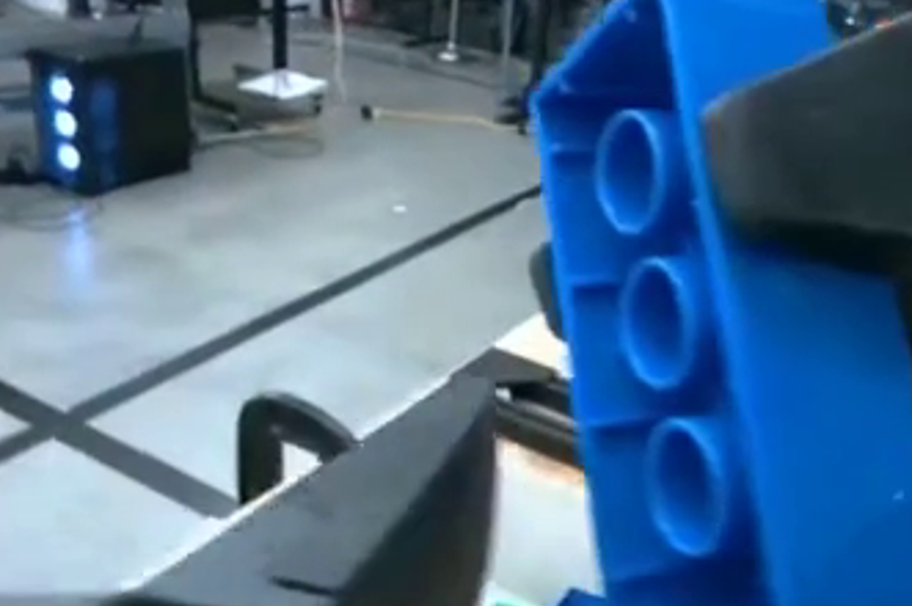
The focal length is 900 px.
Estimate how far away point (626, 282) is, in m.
0.10
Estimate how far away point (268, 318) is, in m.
2.56
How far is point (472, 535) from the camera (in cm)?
9.2
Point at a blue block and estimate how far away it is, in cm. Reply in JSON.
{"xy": [778, 549], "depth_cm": 7.8}
